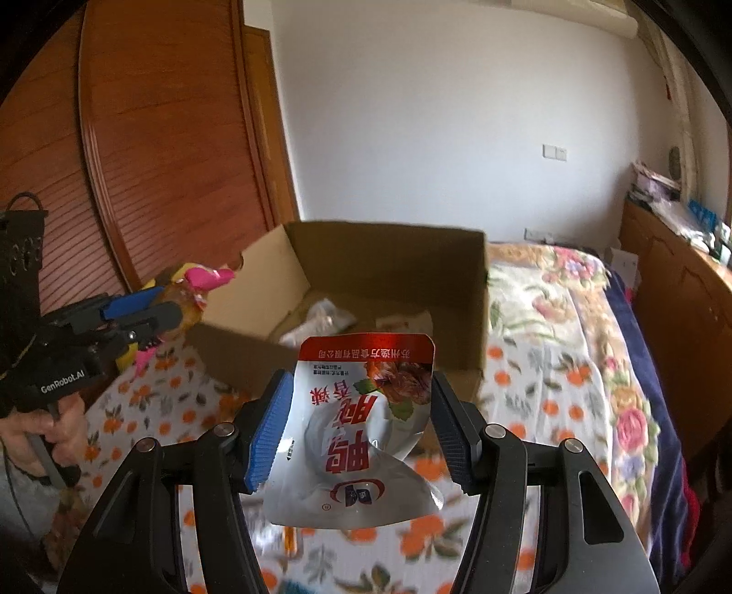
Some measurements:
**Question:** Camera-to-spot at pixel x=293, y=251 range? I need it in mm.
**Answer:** 441

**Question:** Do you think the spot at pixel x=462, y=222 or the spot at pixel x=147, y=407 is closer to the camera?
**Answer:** spot at pixel x=147, y=407

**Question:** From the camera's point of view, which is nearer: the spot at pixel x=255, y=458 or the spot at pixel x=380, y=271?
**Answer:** spot at pixel x=255, y=458

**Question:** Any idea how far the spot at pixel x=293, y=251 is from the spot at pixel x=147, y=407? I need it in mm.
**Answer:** 333

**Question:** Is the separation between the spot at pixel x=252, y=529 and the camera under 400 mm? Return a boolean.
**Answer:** true

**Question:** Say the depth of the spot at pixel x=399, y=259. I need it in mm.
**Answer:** 381

